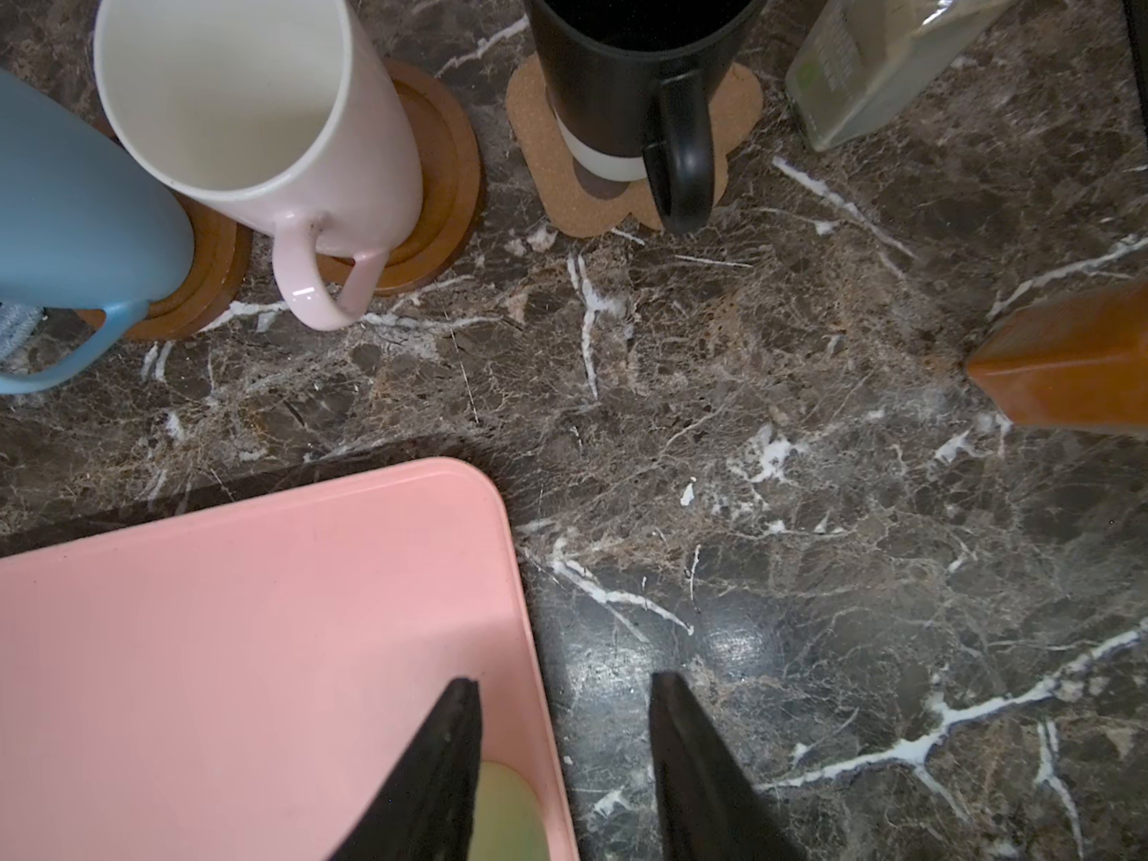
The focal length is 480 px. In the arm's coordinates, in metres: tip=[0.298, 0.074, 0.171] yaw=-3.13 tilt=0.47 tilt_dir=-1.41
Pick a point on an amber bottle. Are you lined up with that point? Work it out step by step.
Amber bottle: at (1099, 356)
Where the gripper would land: (584, 526)
Error right in the image ≈ 0.194 m
Error up in the image ≈ 0.074 m
Image right, in the arm's axes = (cos(yaw), sin(yaw)) = (cos(-3.13), sin(-3.13)) = (-1.000, -0.012)
Image up, in the arm's axes = (-sin(yaw), cos(yaw)) = (0.012, -1.000)
Move = error right × image right + error up × image up = 0.194 × (-1.000, -0.012) + 0.074 × (0.012, -1.000) = (-0.193, -0.076) m
Goal = tip + move = (0.298, 0.074) + (-0.193, -0.076) = (0.105, -0.002) m
Distance to move = √((-0.193)² + (-0.076)²) = 0.207 m
Lined up (within 0.02 m)? 0.207 ≥ 0.02, so no
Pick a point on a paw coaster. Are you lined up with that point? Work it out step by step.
Paw coaster: at (550, 149)
Where the gripper would land: (584, 526)
Error right in the image ≈ -0.016 m
Error up in the image ≈ 0.181 m
Image right, in the arm's axes = (cos(yaw), sin(yaw)) = (cos(-3.13), sin(-3.13)) = (-1.000, -0.012)
Image up, in the arm's axes = (-sin(yaw), cos(yaw)) = (0.012, -1.000)
Move = error right × image right + error up × image up = -0.016 × (-1.000, -0.012) + 0.181 × (0.012, -1.000) = (0.018, -0.181) m
Goal = tip + move = (0.298, 0.074) + (0.018, -0.181) = (0.316, -0.107) m
Distance to move = √(0.018² + (-0.181)²) = 0.182 m
Lined up (within 0.02 m)? 0.182 ≥ 0.02, so no
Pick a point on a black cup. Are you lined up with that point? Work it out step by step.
Black cup: at (631, 75)
Where the gripper would land: (584, 526)
Error right in the image ≈ 0.018 m
Error up in the image ≈ 0.152 m
Image right, in the arm's axes = (cos(yaw), sin(yaw)) = (cos(-3.13), sin(-3.13)) = (-1.000, -0.012)
Image up, in the arm's axes = (-sin(yaw), cos(yaw)) = (0.012, -1.000)
Move = error right × image right + error up × image up = 0.018 × (-1.000, -0.012) + 0.152 × (0.012, -1.000) = (-0.016, -0.152) m
Goal = tip + move = (0.298, 0.074) + (-0.016, -0.152) = (0.282, -0.078) m
Distance to move = √((-0.016)² + (-0.152)²) = 0.153 m
Lined up (within 0.02 m)? 0.153 ≥ 0.02, so no
